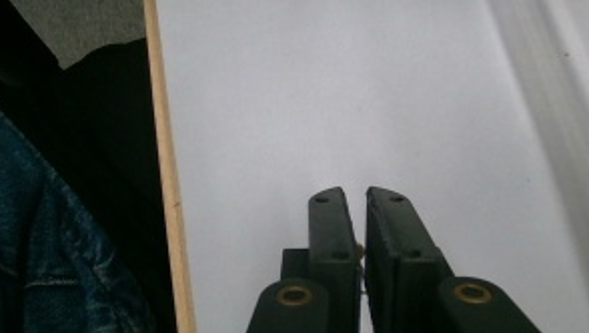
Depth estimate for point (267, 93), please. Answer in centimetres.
15.6
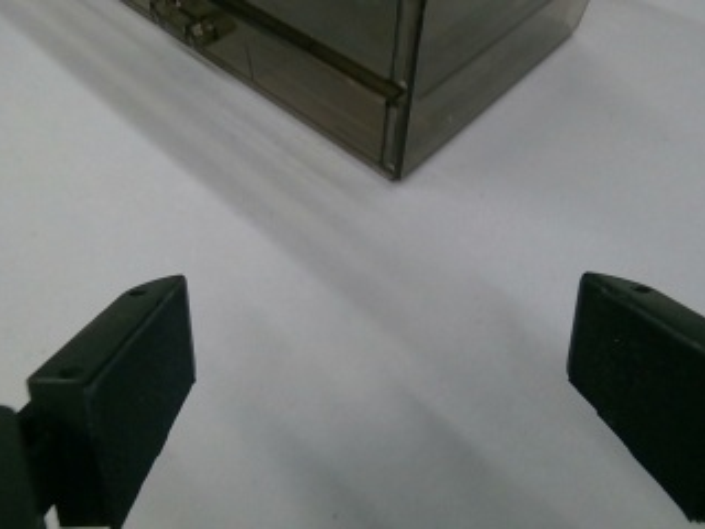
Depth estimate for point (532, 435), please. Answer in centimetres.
12.9
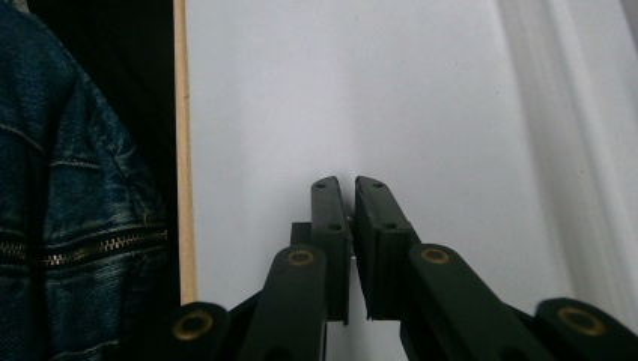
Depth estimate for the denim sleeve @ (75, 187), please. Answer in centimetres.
18.0
